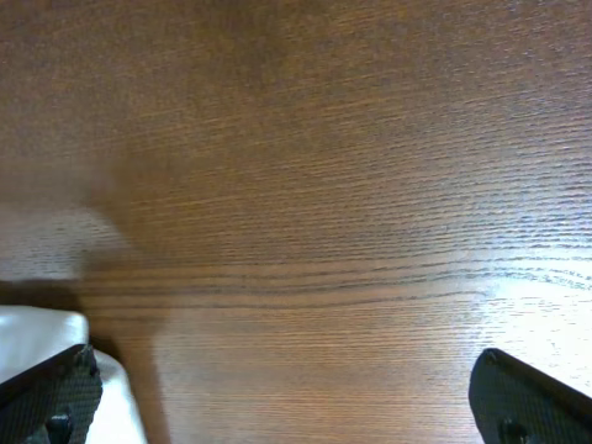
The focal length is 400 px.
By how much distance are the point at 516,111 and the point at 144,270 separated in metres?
0.207

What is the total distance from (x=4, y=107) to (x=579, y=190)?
0.286 metres

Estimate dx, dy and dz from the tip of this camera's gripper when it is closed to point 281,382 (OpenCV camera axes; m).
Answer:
(-0.006, 0.067, 0.157)

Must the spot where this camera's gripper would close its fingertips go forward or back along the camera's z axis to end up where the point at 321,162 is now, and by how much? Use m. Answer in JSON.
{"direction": "forward", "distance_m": 0.096}

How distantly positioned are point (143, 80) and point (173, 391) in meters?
0.202

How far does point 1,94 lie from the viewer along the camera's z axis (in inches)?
8.05

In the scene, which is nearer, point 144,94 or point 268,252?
point 144,94

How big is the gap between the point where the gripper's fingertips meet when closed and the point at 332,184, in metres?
0.115

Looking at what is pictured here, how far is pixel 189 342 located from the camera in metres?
0.251

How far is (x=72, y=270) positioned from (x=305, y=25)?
198mm

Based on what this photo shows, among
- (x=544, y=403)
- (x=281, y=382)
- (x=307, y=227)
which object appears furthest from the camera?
(x=281, y=382)

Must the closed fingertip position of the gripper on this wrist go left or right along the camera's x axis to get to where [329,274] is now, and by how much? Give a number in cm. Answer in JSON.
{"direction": "right", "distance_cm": 2.1}

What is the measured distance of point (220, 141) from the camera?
195mm

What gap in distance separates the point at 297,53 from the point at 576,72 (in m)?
0.112

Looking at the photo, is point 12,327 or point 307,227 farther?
point 12,327

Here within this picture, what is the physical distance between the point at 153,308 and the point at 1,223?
10.7 centimetres

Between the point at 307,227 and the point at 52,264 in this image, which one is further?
the point at 52,264

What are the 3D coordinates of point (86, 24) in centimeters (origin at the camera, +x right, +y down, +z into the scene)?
(-9.8, -9.3, 18.3)

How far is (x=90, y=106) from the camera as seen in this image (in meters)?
0.199

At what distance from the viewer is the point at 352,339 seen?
0.230 m

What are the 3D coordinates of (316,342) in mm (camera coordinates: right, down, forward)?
(12, 70, 235)

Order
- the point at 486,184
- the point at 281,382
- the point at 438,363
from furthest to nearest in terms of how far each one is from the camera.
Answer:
the point at 281,382 > the point at 438,363 > the point at 486,184

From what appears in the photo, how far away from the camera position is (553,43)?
0.517 feet

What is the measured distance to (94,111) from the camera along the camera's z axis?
0.655ft

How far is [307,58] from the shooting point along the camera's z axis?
0.571 feet

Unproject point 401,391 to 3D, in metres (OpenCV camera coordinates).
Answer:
(0.063, 0.101, 0.239)

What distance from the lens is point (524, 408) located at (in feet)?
0.251
